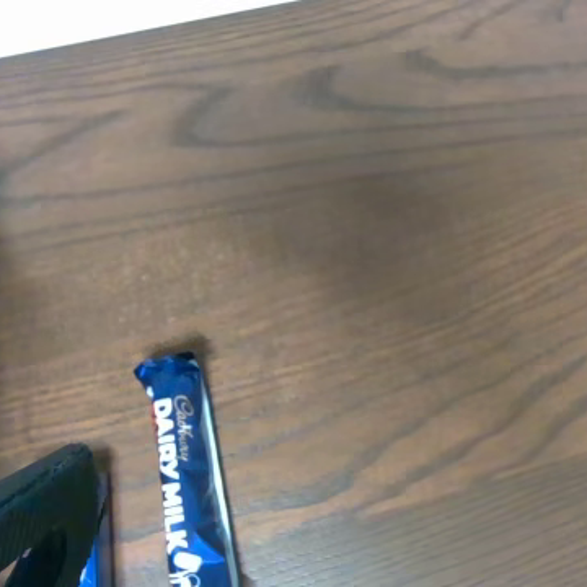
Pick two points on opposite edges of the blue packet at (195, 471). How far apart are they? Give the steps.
Real size ≈ 3.2 cm
Edge pixels: (161, 477), (219, 468)
Size in pixels = √((219 − 161)² + (477 − 468)²) = 59 px
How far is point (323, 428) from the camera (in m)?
0.299
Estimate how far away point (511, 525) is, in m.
0.285
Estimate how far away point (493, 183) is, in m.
0.347
